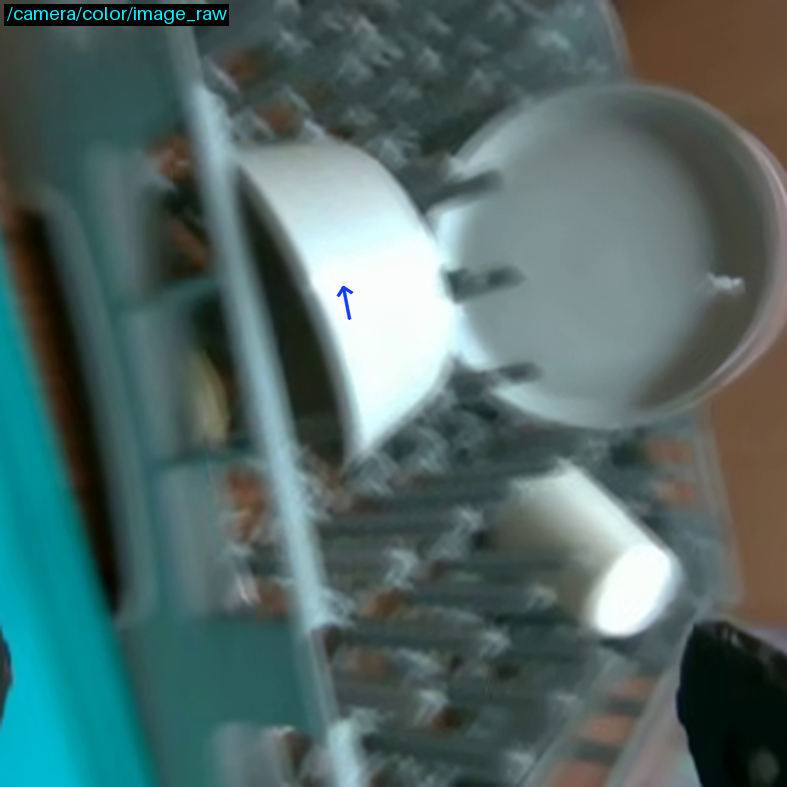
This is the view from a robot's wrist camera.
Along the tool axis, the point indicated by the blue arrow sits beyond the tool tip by 12 centimetres.
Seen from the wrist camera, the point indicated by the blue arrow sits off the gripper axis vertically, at 1 centimetre up.
